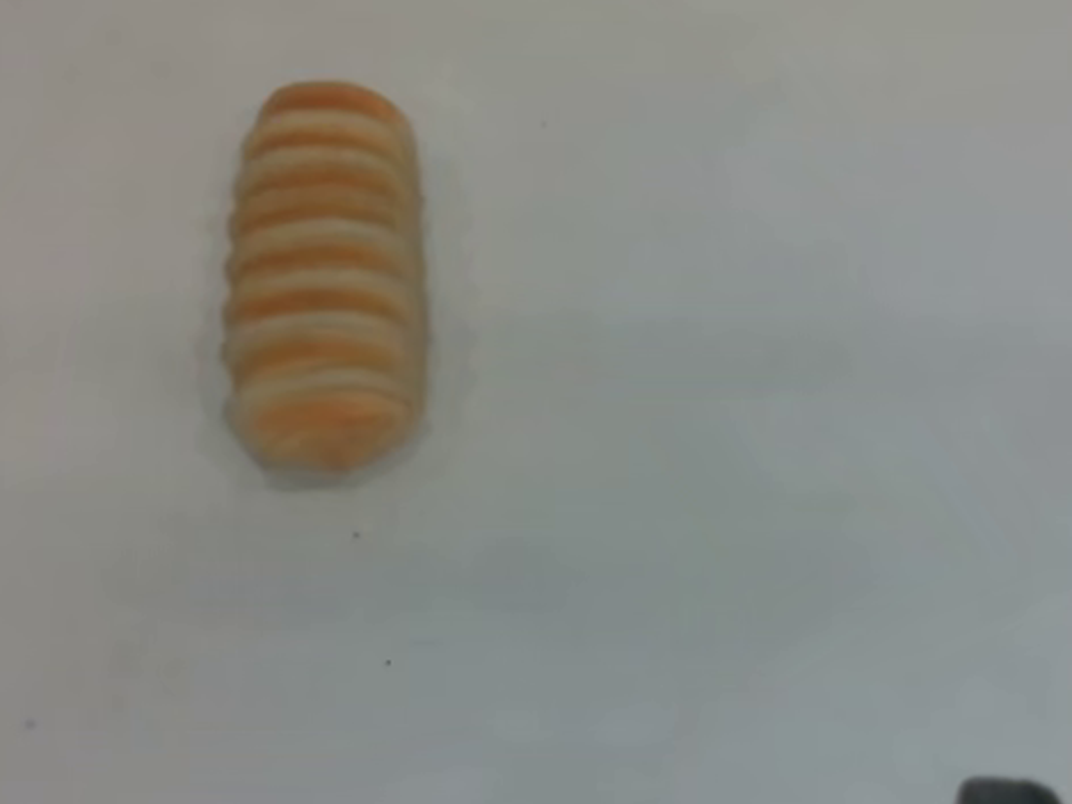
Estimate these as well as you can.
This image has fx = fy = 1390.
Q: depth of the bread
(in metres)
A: 0.443 meters
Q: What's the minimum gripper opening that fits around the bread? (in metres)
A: 0.064 meters
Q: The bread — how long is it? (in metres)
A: 0.141 meters
